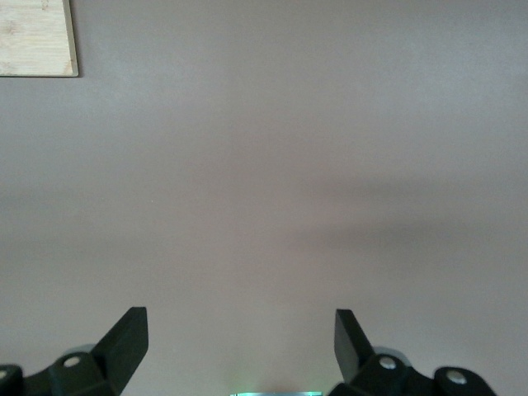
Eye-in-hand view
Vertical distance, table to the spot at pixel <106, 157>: 0cm
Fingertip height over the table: 40cm
